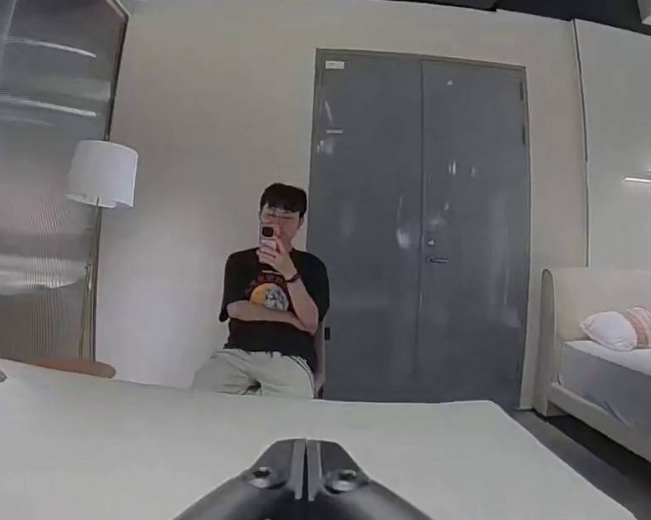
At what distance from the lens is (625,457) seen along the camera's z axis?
6.327 ft

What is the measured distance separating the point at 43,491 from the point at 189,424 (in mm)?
445

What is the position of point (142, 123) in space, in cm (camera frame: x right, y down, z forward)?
(-121.3, -89.9, 292.8)

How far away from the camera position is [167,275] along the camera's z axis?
2890mm

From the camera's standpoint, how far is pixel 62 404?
1.04 meters

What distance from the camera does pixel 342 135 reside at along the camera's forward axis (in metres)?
2.93

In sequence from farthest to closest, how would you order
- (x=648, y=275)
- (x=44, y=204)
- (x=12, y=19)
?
(x=648, y=275), (x=44, y=204), (x=12, y=19)

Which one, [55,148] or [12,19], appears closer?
[12,19]

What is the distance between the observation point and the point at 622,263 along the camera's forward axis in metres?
2.88

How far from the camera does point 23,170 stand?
2.02 metres

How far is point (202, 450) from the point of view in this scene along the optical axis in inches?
35.10

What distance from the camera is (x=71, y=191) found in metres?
2.14

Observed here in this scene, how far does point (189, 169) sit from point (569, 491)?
273.6cm

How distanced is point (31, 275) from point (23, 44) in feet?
3.82

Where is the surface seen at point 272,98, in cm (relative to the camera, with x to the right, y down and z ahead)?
(-33.9, -103.7, 293.5)

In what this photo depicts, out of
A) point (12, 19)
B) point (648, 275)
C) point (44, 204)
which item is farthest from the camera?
point (648, 275)

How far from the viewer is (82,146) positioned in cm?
211.9

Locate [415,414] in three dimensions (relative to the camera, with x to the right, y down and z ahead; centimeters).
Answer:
(23.9, 41.2, 121.8)

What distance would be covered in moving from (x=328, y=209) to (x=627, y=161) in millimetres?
2162

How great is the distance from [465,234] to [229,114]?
1.69 m

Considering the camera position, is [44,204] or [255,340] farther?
[44,204]

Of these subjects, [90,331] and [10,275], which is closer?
[10,275]

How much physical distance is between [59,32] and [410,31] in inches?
87.13
